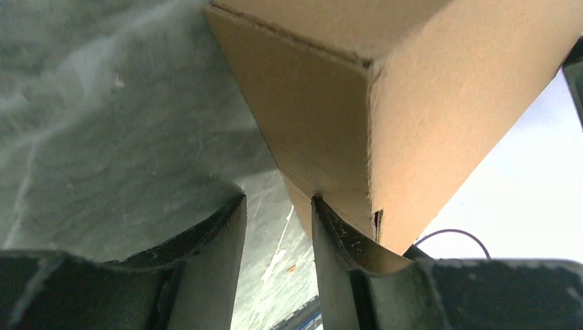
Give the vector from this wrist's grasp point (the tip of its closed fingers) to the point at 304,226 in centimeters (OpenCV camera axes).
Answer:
(1.6, 2.6, 6.9)

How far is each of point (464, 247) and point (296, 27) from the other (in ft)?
2.768

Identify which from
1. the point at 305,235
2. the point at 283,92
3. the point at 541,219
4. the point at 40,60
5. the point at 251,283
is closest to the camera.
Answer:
the point at 40,60

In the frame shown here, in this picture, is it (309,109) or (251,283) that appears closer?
(309,109)

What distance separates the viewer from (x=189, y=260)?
69mm

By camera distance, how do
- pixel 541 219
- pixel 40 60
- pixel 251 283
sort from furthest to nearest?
pixel 541 219 > pixel 251 283 > pixel 40 60

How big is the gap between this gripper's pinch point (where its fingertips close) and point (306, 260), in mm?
141

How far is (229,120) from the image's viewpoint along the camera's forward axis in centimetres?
11.8

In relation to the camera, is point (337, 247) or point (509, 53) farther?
point (509, 53)

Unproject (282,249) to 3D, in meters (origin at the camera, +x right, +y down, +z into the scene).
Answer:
(-0.006, 0.061, 0.220)

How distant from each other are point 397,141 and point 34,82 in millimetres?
95

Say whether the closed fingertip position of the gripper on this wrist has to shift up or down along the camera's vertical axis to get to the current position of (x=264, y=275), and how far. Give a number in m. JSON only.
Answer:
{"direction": "down", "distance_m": 0.063}

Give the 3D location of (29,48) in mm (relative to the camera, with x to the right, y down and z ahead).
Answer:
(-59, -27, 66)

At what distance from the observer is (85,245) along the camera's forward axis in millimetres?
102

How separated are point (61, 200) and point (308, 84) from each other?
3.19 inches

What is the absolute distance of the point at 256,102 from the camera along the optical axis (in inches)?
4.44

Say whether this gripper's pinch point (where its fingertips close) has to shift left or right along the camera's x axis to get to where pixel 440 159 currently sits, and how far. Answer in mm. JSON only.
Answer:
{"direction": "right", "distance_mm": 76}

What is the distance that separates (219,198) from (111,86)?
0.230ft

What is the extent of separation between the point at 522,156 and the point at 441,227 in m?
0.255

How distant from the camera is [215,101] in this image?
0.108 meters

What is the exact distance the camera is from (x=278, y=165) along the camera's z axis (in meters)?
0.154

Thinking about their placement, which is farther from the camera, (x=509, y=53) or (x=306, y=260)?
(x=306, y=260)

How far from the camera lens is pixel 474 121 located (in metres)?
0.143

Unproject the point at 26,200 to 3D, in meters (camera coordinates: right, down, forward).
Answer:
(-0.074, 0.009, 0.082)

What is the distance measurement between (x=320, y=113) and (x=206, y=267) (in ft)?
0.170

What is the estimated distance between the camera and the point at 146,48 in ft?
0.270

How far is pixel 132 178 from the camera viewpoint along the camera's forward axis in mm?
101
